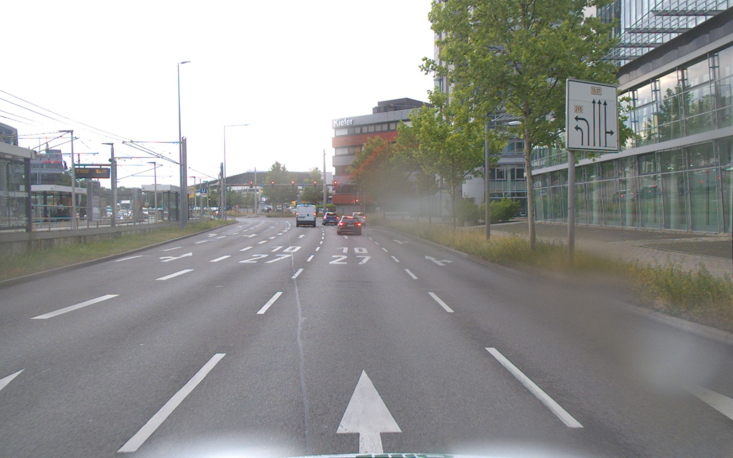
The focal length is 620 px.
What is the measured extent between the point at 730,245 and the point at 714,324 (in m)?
13.4

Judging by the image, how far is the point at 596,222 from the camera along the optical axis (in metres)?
42.4

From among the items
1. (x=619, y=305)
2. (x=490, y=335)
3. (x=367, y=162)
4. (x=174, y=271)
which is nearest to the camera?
(x=490, y=335)

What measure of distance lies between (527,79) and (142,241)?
2121 cm

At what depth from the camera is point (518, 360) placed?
6850 millimetres

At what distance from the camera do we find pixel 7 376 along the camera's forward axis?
608 centimetres

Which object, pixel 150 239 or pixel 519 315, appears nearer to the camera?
pixel 519 315

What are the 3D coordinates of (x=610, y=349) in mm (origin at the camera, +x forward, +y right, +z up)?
(7585, 2927, -1453)

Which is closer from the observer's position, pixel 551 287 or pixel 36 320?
pixel 36 320

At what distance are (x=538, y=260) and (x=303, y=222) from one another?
153 feet

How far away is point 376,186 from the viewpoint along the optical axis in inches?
2834

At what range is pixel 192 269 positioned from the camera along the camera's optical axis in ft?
61.0

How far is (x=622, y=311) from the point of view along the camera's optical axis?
1071 centimetres

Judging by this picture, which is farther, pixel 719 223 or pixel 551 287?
pixel 719 223

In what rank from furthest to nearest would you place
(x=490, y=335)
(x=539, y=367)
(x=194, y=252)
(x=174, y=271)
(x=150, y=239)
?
(x=150, y=239) → (x=194, y=252) → (x=174, y=271) → (x=490, y=335) → (x=539, y=367)

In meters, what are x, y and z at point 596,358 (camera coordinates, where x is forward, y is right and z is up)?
(7.07, 2.57, -1.46)

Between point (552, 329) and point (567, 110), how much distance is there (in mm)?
8335

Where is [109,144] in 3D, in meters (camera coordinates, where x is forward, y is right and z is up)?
(31.99, -13.63, 3.97)

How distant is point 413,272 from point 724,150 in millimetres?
17091

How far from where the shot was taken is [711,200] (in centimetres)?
2937

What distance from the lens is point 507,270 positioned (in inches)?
761

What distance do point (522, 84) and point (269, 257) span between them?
36.7 ft

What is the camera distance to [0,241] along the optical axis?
61.8ft
